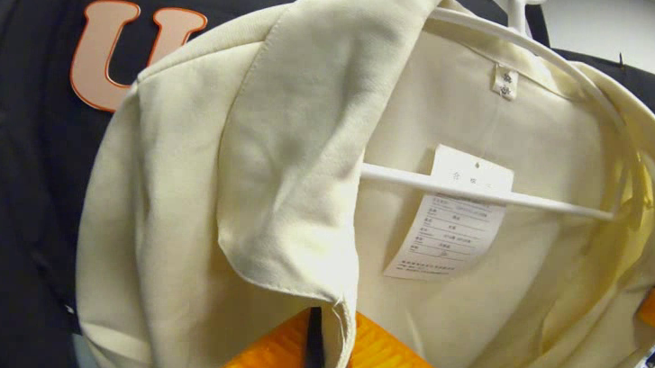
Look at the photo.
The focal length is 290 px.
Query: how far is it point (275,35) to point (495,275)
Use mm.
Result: Best guess: 200mm.
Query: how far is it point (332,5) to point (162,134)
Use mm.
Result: Best guess: 95mm.
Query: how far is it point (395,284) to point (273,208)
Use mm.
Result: Best guess: 98mm.
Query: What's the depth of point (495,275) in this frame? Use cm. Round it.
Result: It's about 16cm away.
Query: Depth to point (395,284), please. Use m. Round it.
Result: About 0.15m.
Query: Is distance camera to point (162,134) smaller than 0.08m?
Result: No
